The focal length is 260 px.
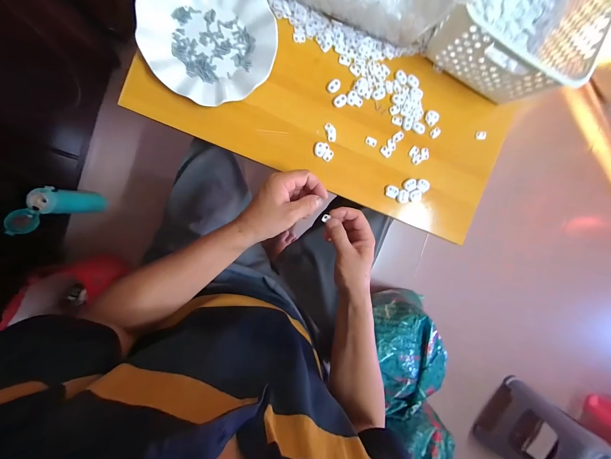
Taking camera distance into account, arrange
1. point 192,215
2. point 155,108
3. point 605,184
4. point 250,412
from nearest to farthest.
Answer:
point 250,412, point 155,108, point 192,215, point 605,184

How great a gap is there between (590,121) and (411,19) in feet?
4.32

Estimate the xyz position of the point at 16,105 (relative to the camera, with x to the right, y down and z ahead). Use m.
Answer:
(-0.653, -0.279, 0.580)

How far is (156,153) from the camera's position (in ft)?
2.95

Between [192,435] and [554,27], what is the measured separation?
700mm

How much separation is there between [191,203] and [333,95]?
320mm

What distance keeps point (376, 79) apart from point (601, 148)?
1.37 meters

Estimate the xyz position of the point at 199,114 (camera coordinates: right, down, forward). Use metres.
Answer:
(-0.159, -0.172, 0.385)

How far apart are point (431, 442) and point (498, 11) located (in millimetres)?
1000

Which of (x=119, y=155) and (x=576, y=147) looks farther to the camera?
(x=576, y=147)

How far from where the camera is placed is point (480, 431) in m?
1.08

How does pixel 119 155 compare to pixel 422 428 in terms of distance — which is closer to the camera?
pixel 422 428

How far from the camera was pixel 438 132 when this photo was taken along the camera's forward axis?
435 mm

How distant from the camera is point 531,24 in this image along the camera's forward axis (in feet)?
1.34

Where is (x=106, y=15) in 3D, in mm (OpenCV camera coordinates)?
(-514, -552, 663)

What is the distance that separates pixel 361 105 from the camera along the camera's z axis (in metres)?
0.42

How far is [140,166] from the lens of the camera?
87.8cm

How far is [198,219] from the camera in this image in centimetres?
47.9

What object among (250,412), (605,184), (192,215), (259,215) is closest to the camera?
(250,412)

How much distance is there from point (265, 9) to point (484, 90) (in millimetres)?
365

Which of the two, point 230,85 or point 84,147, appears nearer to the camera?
point 230,85

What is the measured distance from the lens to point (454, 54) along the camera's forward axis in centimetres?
38.8

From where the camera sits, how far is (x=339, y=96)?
40.8 cm
